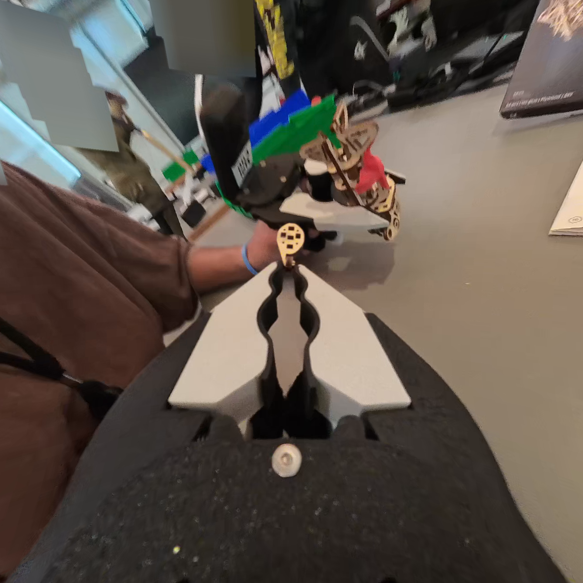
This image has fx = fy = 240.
[request] Tell me how far into the scene the spot at pixel (125, 196) sits, measured from the camera. Answer in feet. Format: JSON
[reply] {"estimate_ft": 6.4}
[request] What depth does the camera see the spot at pixel (268, 424) at? Answer in feet. Format: JSON
[reply] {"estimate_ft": 0.7}
[request] In this image, is the spot at pixel (493, 10) over 2 ft away from the camera? Format: JSON
[reply] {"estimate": true}
[request] Depth estimate for the spot at pixel (382, 11), please. Answer in feet. Format: JSON
[reply] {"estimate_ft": 6.4}
[request] Say how far the spot at pixel (372, 191) is from the spot at pixel (210, 129). Answer in feet. Format: JSON
[reply] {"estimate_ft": 0.5}
[request] From where this photo was taken, how far away is the spot at pixel (210, 129)? Answer in feet. Format: JSON
[reply] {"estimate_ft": 0.7}
[request] Could you estimate how far the spot at pixel (372, 191) is from the camera? Answer in feet. Format: JSON
[reply] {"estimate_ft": 0.7}
[request] What's the as-the-crow-flies distance from the spot at pixel (493, 10) to the spot at pixel (178, 155)? Answer in feet. Format: JSON
[reply] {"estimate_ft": 15.1}
